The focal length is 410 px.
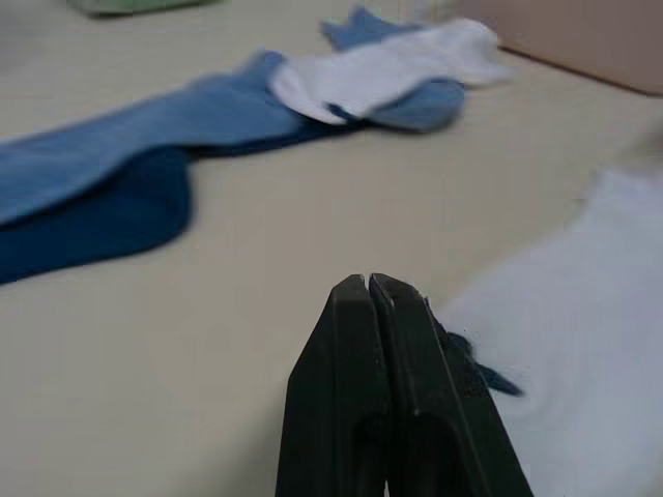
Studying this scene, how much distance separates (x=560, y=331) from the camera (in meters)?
0.154

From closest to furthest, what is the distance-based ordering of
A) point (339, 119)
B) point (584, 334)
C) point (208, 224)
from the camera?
point (584, 334) → point (208, 224) → point (339, 119)

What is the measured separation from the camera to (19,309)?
0.150 metres

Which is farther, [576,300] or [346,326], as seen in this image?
[576,300]

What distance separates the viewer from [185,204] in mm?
189

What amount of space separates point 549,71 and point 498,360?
11.91 inches

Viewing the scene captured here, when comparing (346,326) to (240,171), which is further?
(240,171)

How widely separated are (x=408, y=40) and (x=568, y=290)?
0.267 m

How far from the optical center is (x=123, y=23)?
0.373m

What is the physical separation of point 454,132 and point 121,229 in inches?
7.87

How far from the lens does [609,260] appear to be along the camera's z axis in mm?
183

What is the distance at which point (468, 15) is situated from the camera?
37.5cm

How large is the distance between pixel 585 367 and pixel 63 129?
0.270 metres

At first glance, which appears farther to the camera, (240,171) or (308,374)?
(240,171)

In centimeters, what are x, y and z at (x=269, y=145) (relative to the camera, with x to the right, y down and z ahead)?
(-3.4, -5.8, 23.4)

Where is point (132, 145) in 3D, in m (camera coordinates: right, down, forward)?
(-0.101, -0.052, 0.209)

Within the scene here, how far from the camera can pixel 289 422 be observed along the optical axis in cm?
6.1

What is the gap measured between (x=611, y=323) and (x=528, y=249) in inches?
1.75

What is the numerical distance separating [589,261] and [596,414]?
2.95 inches

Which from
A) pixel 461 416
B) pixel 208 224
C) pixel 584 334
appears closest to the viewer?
pixel 461 416

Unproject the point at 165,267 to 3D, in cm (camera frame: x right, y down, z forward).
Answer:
(-6.8, 0.8, 16.8)

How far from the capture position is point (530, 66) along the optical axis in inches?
13.72

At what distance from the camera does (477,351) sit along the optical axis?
146mm
